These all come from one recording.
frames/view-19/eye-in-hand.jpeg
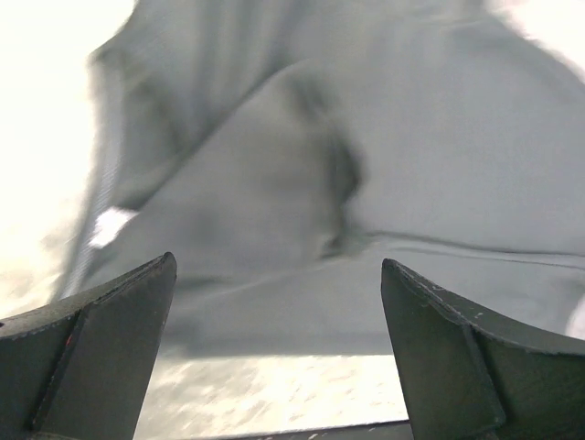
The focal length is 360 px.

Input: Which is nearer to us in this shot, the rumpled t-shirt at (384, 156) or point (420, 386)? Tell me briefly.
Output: Should be point (420, 386).
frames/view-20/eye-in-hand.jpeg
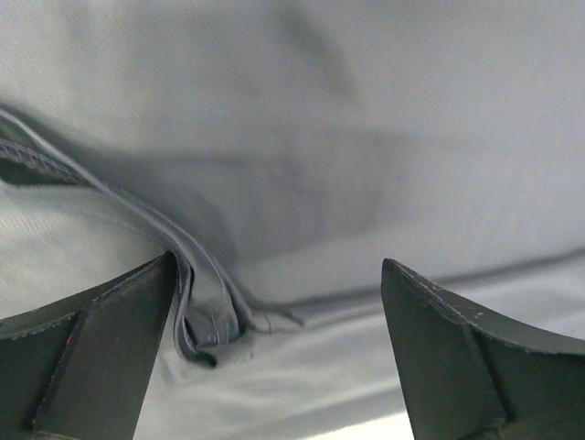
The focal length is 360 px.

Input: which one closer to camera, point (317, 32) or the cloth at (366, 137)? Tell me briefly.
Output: point (317, 32)
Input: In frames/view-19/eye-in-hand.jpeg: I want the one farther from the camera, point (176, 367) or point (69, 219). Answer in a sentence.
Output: Point (176, 367) is further away.
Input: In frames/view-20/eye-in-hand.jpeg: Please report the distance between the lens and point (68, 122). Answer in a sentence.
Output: It's roughly 11.7 cm from the lens.
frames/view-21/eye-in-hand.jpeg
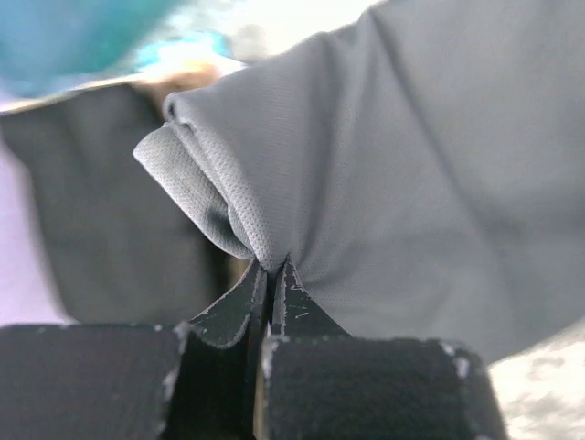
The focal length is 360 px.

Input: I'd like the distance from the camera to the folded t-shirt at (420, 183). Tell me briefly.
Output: 20.1 cm from the camera.
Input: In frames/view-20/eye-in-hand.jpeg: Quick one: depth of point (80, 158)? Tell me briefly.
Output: Looks like 12.4 cm.
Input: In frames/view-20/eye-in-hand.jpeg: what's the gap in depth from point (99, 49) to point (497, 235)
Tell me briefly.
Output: Estimated 10.2 cm.
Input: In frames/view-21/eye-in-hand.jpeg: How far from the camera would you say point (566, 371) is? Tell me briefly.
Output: 22.0 cm, roughly.
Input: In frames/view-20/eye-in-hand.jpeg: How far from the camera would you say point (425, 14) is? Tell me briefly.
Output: Maybe 13.6 cm.
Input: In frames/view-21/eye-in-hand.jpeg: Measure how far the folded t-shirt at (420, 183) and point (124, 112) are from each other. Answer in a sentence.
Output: They're about 19.0 cm apart.
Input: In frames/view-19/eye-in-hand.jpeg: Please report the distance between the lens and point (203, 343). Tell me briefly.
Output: Depth: 26.7 cm.
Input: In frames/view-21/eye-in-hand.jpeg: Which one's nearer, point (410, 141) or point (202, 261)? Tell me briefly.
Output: Looks like point (410, 141).
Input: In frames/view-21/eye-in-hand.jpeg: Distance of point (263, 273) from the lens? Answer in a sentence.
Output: It's 12.0 cm away.
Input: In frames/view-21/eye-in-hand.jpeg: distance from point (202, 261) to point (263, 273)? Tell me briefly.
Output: Approximately 13.1 cm.
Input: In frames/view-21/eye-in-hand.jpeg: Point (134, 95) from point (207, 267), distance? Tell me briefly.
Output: approx 11.9 cm
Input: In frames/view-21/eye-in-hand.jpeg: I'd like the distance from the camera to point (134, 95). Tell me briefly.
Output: 22.1 cm, roughly.
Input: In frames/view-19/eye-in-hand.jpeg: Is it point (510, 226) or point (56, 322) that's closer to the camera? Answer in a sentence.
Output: I'd say point (56, 322).
